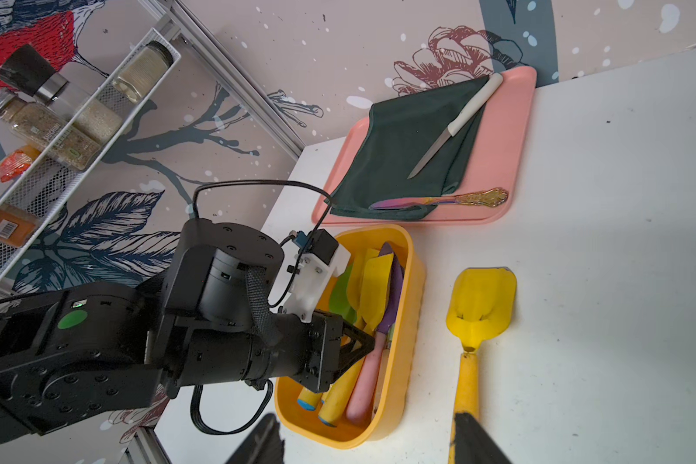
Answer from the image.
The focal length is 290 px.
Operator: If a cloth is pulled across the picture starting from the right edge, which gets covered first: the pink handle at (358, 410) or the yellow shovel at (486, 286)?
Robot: the yellow shovel
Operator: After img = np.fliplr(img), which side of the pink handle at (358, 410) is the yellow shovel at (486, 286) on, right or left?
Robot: left
